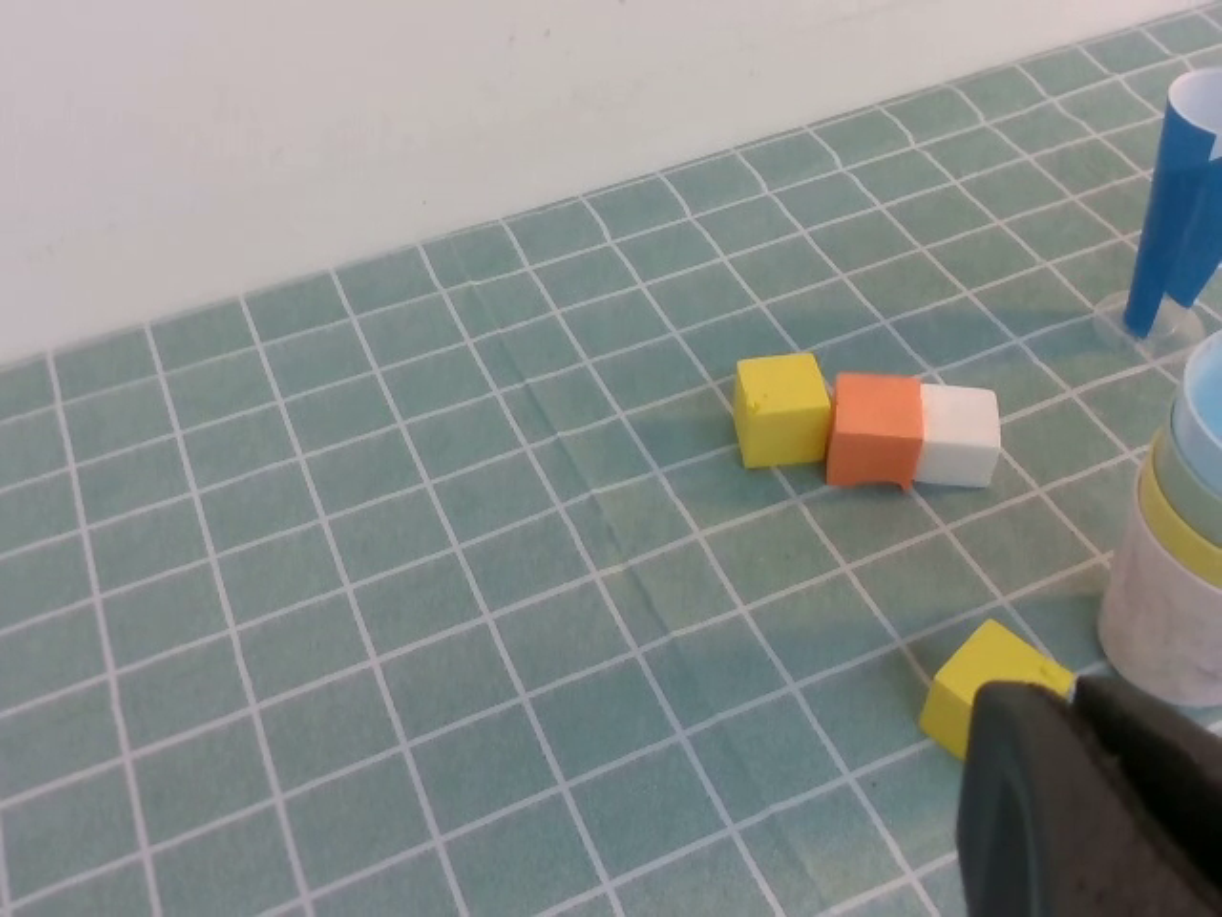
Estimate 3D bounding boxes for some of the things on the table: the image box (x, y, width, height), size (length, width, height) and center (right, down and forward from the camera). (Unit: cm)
- orange cube: [827, 373, 97, 116]; [3.7, 3.5, 3.8]; [11.4, -0.9, 50.6] cm
- white cube: [915, 384, 86, 103]; [3.4, 3.2, 3.1]; [14.9, -0.7, 50.7] cm
- yellow cube: [733, 353, 99, 115]; [3.9, 3.5, 3.8]; [7.4, -1.8, 51.6] cm

